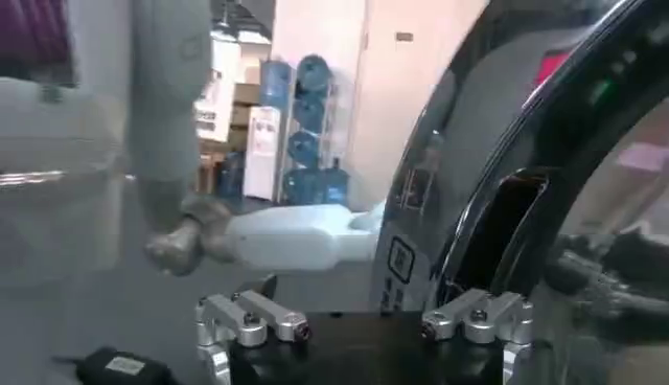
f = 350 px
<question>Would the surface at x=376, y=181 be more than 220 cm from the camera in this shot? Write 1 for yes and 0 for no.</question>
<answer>1</answer>
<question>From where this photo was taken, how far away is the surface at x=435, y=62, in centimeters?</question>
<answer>308.1 cm or so.</answer>
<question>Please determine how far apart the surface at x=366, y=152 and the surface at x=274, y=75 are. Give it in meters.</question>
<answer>Close to 1.087 m.</answer>
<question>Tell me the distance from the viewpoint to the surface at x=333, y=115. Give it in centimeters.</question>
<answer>Around 332.1 cm.</answer>
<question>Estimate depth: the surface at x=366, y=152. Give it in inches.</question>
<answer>It's about 130.6 in away.</answer>
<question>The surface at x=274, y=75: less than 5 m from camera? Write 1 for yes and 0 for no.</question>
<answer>1</answer>
